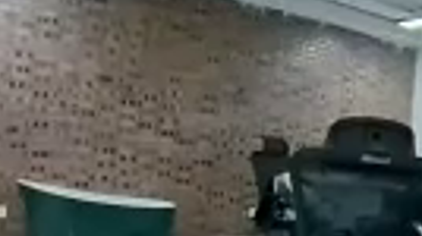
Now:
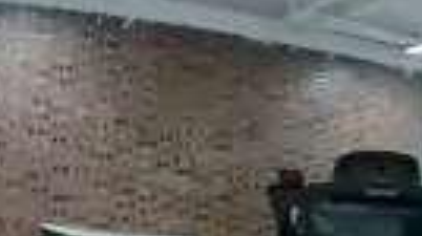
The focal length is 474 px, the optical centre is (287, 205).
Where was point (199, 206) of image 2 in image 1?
[181, 169]
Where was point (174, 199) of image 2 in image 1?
[156, 161]
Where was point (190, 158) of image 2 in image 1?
[174, 120]
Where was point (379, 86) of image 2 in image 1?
[368, 59]
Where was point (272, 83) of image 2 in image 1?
[261, 48]
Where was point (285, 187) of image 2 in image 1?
[269, 154]
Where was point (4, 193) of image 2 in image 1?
out of view
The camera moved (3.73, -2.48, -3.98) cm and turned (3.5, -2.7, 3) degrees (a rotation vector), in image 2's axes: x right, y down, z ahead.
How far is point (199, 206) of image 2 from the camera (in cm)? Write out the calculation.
In image 1: (181, 169)
Lens distortion: small
Corrected for the turn = (181, 169) rotated by (-3.5, 2.7, -3) degrees = (203, 203)
Parallax in x = 203 - 199 = 4 px, too small to triangulate
Estimated depth ≈ 442.4 cm
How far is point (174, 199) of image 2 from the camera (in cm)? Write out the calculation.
In image 1: (156, 161)
Lens distortion: small
Corrected for the turn = (156, 161) rotated by (-3.5, 2.7, -3) degrees = (179, 197)
Parallax in x = 179 - 174 = 5 px, too small to triangulate
Estimated depth ≈ 429.9 cm
